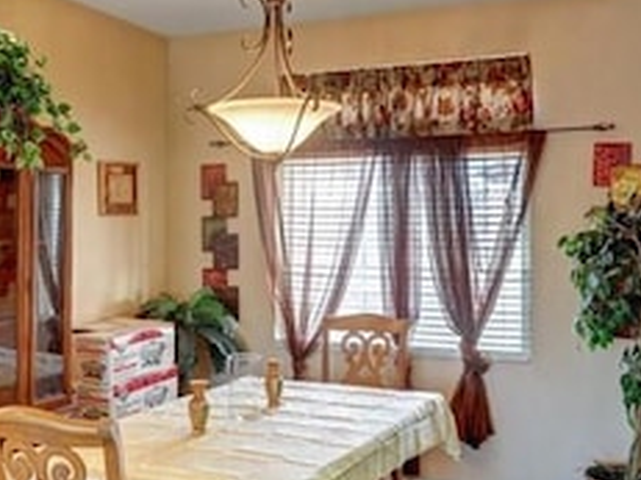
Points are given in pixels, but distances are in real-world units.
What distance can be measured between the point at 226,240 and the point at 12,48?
2.14 metres

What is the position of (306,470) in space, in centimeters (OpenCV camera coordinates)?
(-5, 68, 252)

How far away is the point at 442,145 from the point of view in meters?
4.42

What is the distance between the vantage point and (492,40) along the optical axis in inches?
174

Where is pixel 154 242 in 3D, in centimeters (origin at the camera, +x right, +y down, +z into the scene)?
(-101, 1, 499)

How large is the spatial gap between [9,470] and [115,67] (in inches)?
116

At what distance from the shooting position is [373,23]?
15.3 feet

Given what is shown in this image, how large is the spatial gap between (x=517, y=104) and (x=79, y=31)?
7.59 ft

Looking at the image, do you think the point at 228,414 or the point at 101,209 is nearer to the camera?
the point at 228,414

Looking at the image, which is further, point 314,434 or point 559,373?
point 559,373

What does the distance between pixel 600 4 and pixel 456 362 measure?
6.38 feet

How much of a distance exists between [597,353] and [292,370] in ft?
5.31

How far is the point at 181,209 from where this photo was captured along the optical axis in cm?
510

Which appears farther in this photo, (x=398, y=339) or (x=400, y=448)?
(x=398, y=339)

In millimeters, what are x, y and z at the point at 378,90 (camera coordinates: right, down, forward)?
(304, -815, 4560)

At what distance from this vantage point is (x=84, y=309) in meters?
4.39

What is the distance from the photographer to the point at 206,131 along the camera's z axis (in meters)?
5.04

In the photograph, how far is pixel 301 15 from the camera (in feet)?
15.1

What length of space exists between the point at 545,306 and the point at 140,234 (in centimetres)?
227

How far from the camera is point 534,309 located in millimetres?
4374

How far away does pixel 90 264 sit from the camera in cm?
441
